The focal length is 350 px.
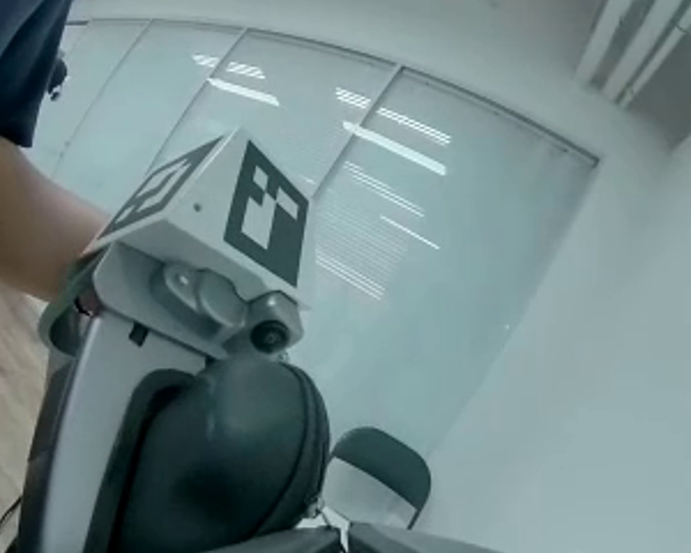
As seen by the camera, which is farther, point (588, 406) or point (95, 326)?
point (588, 406)

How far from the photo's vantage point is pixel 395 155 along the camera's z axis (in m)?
1.737

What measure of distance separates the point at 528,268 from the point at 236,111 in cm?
182.2

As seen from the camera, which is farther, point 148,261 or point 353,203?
point 353,203

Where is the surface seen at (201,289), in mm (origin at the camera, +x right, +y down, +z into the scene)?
(-56, 4, 132)

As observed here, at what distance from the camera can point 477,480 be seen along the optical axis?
4.105 feet

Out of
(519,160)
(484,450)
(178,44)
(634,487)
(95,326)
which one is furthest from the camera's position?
(178,44)

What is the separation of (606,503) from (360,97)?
200.4 cm

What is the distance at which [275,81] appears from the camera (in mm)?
2011

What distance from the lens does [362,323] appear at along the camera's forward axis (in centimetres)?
158.1

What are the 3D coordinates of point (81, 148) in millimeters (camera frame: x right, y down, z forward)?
(-2006, -1077, 2344)

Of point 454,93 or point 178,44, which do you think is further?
point 178,44

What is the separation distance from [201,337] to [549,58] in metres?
2.267

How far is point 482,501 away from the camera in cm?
108.2

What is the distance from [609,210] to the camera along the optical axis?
1421mm

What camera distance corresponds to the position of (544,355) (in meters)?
1.334

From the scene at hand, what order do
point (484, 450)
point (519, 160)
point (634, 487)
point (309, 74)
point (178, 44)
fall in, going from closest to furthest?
1. point (634, 487)
2. point (484, 450)
3. point (519, 160)
4. point (309, 74)
5. point (178, 44)

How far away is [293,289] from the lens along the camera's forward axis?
0.548 ft

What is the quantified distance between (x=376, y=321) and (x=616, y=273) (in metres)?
1.112

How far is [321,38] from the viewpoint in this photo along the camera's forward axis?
1.991m

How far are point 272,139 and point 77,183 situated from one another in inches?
63.93

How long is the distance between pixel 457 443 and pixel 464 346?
425mm

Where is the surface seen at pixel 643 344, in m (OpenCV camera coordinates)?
(0.860, 0.154, 0.812)
